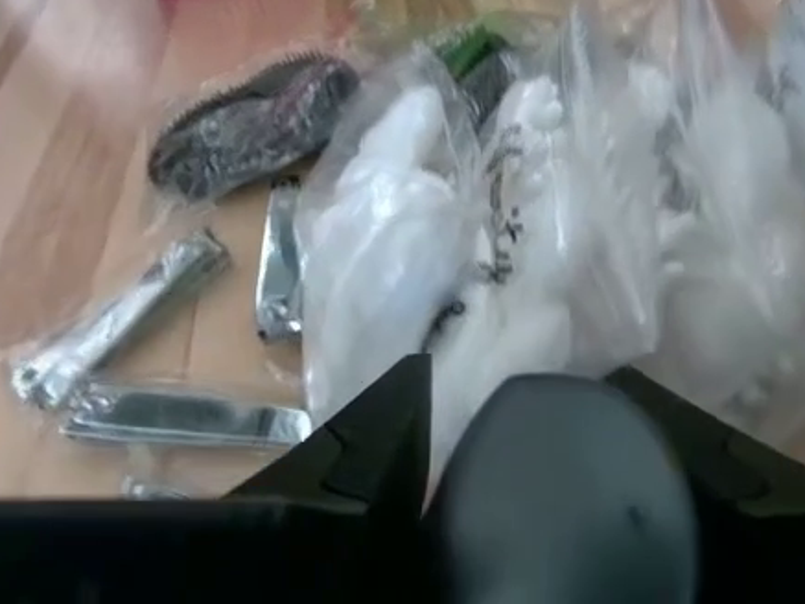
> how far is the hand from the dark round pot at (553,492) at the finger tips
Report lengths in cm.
The dark round pot at (553,492) is 4.7 centimetres away.
